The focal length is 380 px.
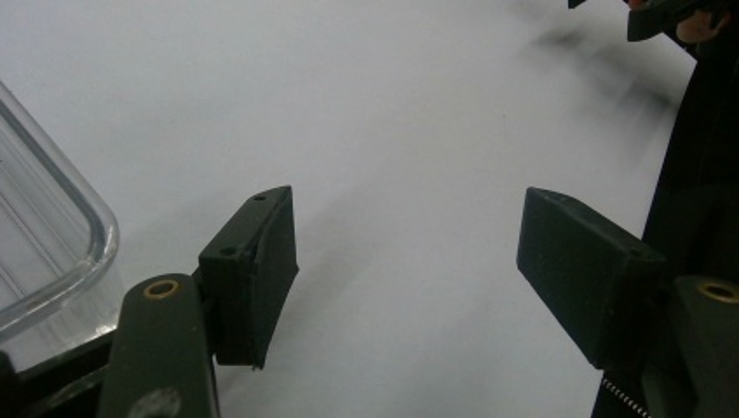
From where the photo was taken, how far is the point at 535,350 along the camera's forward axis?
0.546ft

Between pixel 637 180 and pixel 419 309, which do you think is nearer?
pixel 419 309

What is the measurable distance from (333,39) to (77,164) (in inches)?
5.76

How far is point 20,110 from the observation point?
0.452 ft

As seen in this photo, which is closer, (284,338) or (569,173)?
(284,338)

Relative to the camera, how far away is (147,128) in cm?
15.2

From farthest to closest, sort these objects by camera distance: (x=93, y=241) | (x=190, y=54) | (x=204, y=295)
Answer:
(x=190, y=54) → (x=93, y=241) → (x=204, y=295)

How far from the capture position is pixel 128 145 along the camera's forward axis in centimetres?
14.6

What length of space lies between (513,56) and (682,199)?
0.535ft

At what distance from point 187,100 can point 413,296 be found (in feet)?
0.43

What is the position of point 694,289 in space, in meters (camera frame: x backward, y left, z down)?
(-0.065, -0.056, 0.014)

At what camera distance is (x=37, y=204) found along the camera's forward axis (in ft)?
0.41

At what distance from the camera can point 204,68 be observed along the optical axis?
177 millimetres

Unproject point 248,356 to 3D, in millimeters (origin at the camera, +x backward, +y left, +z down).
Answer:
(-74, 24, 29)

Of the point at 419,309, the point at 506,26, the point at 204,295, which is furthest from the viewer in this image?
the point at 506,26

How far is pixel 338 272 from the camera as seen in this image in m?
0.15

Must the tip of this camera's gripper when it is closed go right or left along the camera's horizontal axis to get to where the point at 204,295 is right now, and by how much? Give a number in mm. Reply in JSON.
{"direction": "left", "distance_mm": 41}

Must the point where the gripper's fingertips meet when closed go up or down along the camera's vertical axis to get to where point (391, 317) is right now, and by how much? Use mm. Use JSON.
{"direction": "down", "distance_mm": 41}

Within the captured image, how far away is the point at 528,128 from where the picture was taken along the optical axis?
0.818 ft

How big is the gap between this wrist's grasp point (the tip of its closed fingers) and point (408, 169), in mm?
84

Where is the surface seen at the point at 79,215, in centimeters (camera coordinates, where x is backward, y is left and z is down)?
(-12.8, 9.9, 0.2)

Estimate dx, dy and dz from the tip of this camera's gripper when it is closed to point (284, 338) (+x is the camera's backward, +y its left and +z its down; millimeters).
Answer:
(-20, 39, 43)

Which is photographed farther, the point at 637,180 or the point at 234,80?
the point at 637,180

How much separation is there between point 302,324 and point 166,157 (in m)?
0.09

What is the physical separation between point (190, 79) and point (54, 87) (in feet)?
0.16

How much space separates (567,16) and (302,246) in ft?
1.20

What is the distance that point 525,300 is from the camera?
0.18 m
